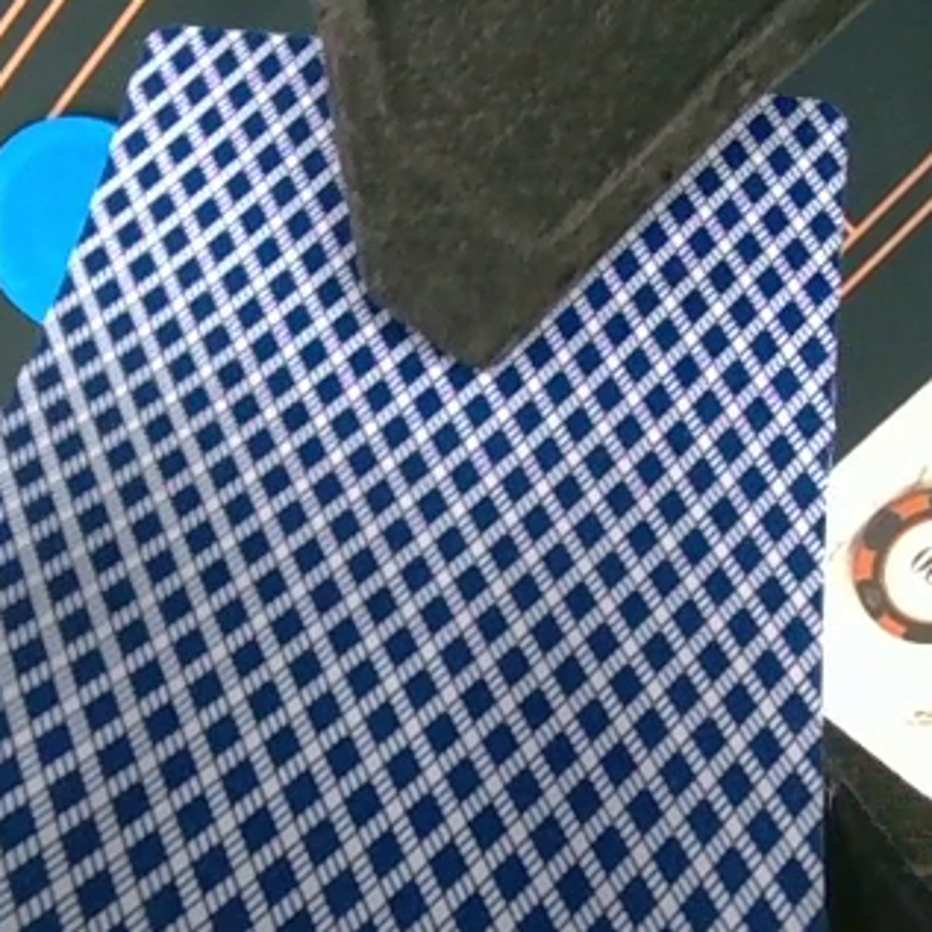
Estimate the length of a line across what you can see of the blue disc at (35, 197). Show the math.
Real span ≈ 4.2 cm
Edges: (1, 290), (66, 117)
Span in pixels = √((66 - 1)² + (290 - 117)²) = 185 px
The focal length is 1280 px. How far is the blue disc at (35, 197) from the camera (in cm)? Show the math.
Distance from the camera = focal length × real span / span in pixels = 1280 × 4.2 / 185 = 29.1 cm
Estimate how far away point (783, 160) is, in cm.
10.9
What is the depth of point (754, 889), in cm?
8.3
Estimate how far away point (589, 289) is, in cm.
10.1
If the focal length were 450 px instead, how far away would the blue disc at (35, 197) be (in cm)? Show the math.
Distance from the camera = focal length × real span / span in pixels = 450 × 4.2 / 185 = 10.2 cm
